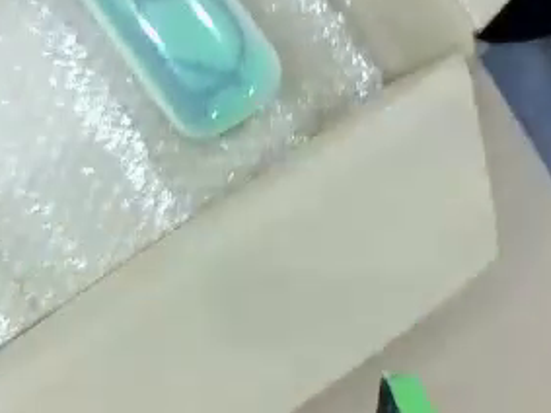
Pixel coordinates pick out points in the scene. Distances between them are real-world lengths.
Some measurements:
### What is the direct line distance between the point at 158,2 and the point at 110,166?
approximately 8.5 centimeters

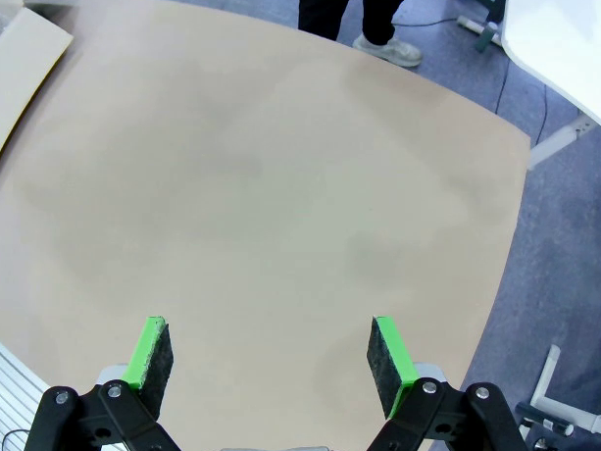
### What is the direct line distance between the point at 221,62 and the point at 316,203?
approximately 23.9 centimeters

